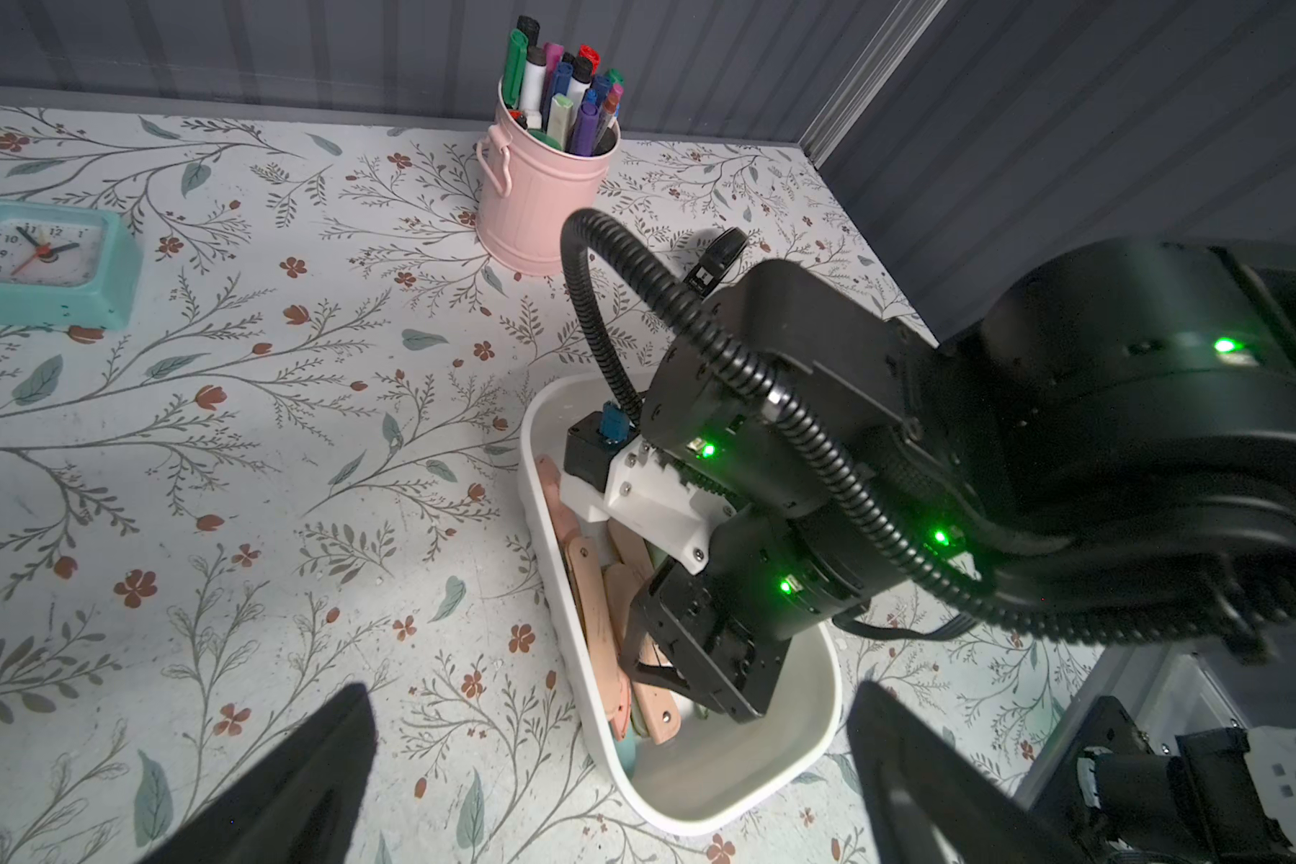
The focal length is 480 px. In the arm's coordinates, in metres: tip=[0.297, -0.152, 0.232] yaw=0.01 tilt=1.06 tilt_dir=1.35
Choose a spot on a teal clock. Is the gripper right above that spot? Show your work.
Teal clock: at (50, 261)
Where the gripper would land: (463, 730)
Gap right in the picture ≈ -0.260 m
Gap up in the picture ≈ 0.209 m
Picture right, in the arm's axes = (cos(yaw), sin(yaw)) = (cos(0.01), sin(0.01)) = (1.000, 0.010)
Picture up, in the arm's axes = (-sin(yaw), cos(yaw)) = (-0.010, 1.000)
Move = gap right × picture right + gap up × picture up = -0.260 × (1.000, 0.010) + 0.209 × (-0.010, 1.000) = (-0.262, 0.206) m
New position = tip + move = (0.297, -0.152) + (-0.262, 0.206) = (0.035, 0.054) m
Length of the move = √((-0.262)² + 0.206²) = 0.333 m
Lined up (within 0.02 m)? 0.333 ≥ 0.02, so no
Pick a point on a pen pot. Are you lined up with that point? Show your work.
Pen pot: at (539, 184)
Where the gripper would land: (463, 730)
Gap right in the picture ≈ -0.007 m, ignoring height (the point only appears right of the landing spot because of the viewpoint)
Gap up in the picture ≈ 0.325 m
Picture right, in the arm's axes = (cos(yaw), sin(yaw)) = (cos(0.01), sin(0.01)) = (1.000, 0.010)
Picture up, in the arm's axes = (-sin(yaw), cos(yaw)) = (-0.010, 1.000)
Move = gap right × picture right + gap up × picture up = -0.007 × (1.000, 0.010) + 0.325 × (-0.010, 1.000) = (-0.010, 0.325) m
New position = tip + move = (0.297, -0.152) + (-0.010, 0.325) = (0.287, 0.173) m
Length of the move = √((-0.010)² + 0.325²) = 0.325 m
Lined up (within 0.02 m)? 0.325 ≥ 0.02, so no
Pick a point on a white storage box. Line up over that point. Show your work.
White storage box: at (703, 775)
Where the gripper would land: (463, 730)
Gap right in the picture ≈ 0.136 m
Gap up in the picture ≈ -0.021 m
Picture right, in the arm's axes = (cos(yaw), sin(yaw)) = (cos(0.01), sin(0.01)) = (1.000, 0.010)
Picture up, in the arm's axes = (-sin(yaw), cos(yaw)) = (-0.010, 1.000)
Move = gap right × picture right + gap up × picture up = 0.136 × (1.000, 0.010) + (-0.021) × (-0.010, 1.000) = (0.136, -0.020) m
New position = tip + move = (0.297, -0.152) + (0.136, -0.020) = (0.433, -0.172) m
Length of the move = √(0.136² + (-0.020)²) = 0.137 m
Already lined up (within 0.02 m)? 0.137 ≥ 0.02, so no
